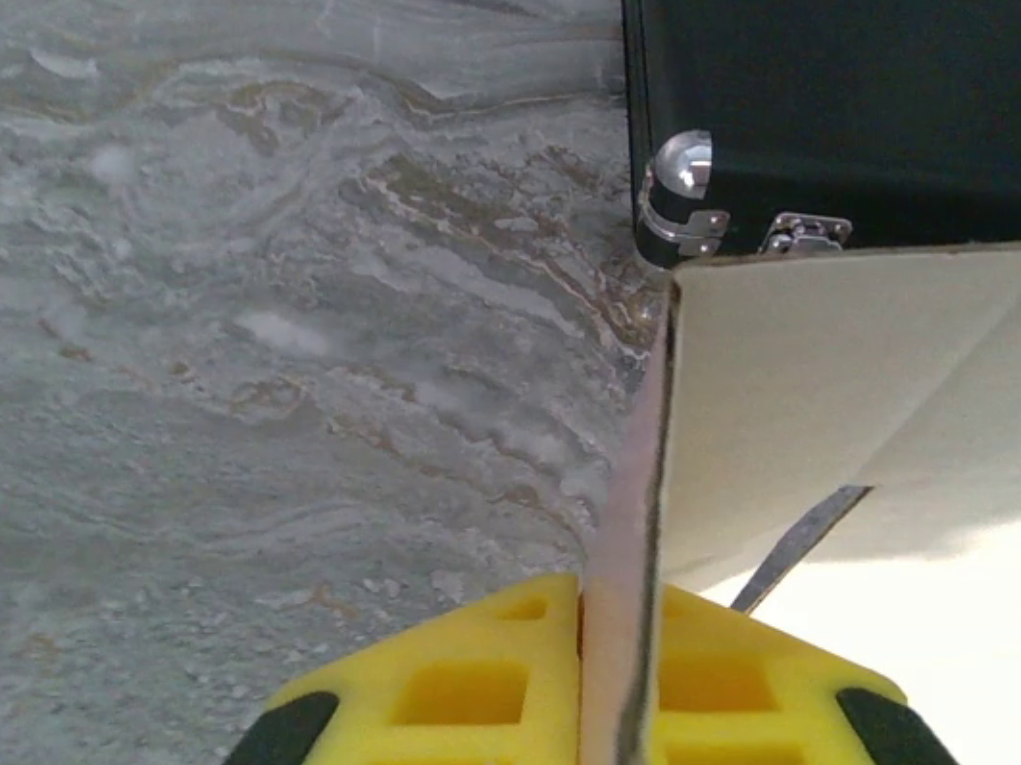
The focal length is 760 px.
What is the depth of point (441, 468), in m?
0.232
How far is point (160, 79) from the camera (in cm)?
32.3
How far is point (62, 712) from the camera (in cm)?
18.1
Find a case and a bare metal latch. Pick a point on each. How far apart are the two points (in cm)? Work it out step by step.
Case: at (858, 79), depth ≈ 27.0 cm
Bare metal latch: at (798, 233), depth ≈ 24.7 cm
Offset in the image plane ≈ 6.6 cm
Depth offset = 27.0 - 24.7 = 2.3 cm
Distance = √(offset in the image plane² + depth offset²) = √(6.6² + 2.3²) = 7.0 cm
